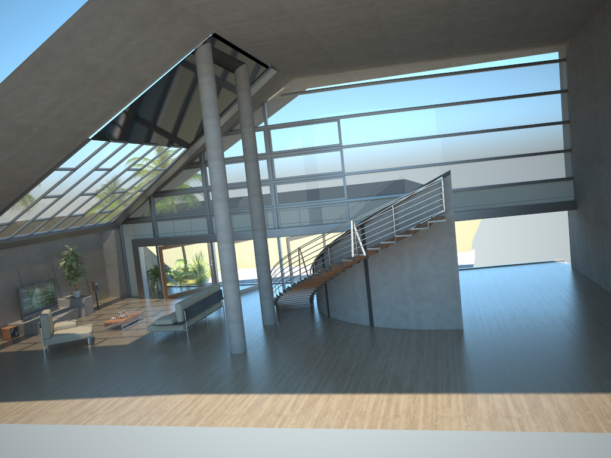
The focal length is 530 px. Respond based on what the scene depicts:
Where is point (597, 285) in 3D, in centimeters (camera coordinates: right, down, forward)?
(819, 158, 1485)

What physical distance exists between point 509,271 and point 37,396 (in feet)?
47.6

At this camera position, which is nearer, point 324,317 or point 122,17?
point 122,17

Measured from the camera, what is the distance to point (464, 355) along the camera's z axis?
410 inches

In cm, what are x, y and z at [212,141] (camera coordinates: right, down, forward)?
(-206, -194, 1165)

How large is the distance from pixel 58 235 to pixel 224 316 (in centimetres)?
623

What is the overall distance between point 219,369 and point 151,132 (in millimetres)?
6761

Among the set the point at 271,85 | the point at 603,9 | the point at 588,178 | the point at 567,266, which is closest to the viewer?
the point at 603,9

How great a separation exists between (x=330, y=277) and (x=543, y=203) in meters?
7.89

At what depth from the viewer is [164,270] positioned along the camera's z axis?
63.6 feet

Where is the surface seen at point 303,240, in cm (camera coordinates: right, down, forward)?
(-7, 38, 1832)

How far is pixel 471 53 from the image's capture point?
16229mm

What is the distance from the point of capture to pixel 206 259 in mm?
20714

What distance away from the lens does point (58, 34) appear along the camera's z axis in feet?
27.6

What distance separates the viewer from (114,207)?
1830cm

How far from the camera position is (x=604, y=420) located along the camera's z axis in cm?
729

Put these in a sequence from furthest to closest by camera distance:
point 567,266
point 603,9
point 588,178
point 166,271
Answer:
point 166,271 → point 567,266 → point 588,178 → point 603,9

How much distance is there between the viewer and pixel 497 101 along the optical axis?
663 inches

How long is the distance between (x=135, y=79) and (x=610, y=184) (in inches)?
455

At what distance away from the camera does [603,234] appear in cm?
1410

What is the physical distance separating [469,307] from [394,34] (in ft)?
23.8

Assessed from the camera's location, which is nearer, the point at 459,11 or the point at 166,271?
the point at 459,11

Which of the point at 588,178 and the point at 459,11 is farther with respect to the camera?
the point at 588,178
